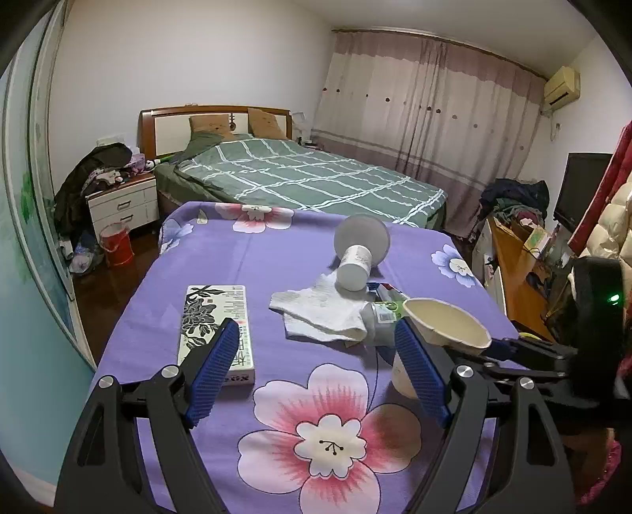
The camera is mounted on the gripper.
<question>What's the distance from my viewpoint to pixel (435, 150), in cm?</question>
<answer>That's 250.7 centimeters.</answer>
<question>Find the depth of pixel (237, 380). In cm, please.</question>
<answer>The camera is 19.9 centimeters from pixel (237, 380).</answer>
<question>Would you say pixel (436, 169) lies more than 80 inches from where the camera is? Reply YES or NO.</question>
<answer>YES</answer>
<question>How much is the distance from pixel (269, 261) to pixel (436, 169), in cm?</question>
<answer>Approximately 294.3 centimeters.</answer>
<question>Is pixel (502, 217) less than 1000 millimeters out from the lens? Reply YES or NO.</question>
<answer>NO</answer>
